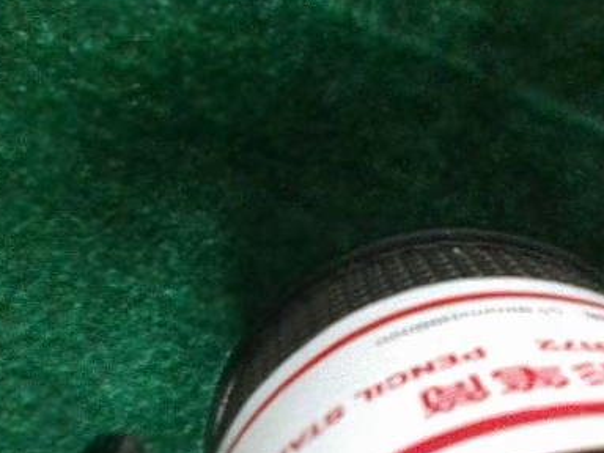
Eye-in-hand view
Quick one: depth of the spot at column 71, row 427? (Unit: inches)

Roughly 6.4 inches.

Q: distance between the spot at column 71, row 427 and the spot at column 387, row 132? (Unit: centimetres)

Roughly 7.3 centimetres.

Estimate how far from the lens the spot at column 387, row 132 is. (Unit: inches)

Roughly 6.0 inches.

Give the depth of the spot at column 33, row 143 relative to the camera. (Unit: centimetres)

Roughly 15.1 centimetres.

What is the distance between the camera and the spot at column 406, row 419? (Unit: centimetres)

Roughly 9.3 centimetres.

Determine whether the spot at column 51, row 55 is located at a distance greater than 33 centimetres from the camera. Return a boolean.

False

